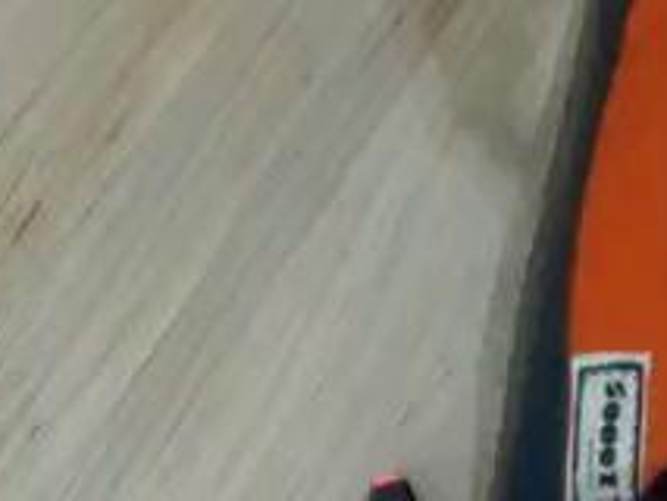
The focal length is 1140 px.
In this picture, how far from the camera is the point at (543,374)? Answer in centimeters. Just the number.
27.0

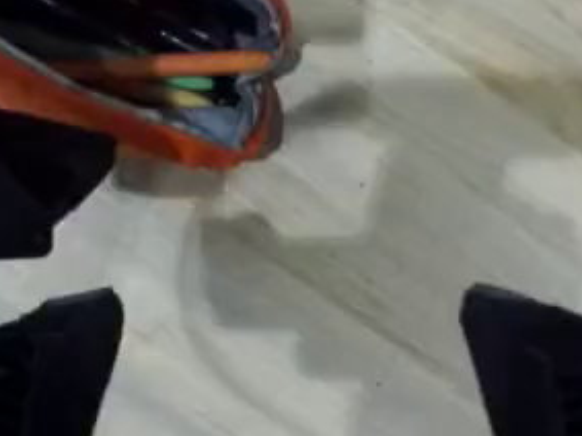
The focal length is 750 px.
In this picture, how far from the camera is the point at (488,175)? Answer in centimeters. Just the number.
38.6

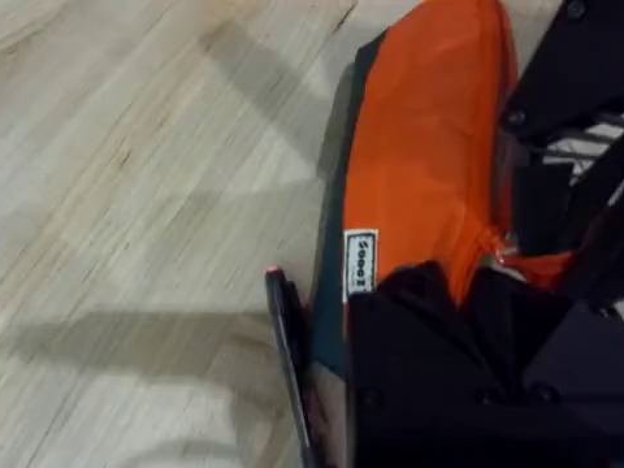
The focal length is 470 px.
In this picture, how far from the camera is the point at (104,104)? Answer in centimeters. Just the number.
27.6

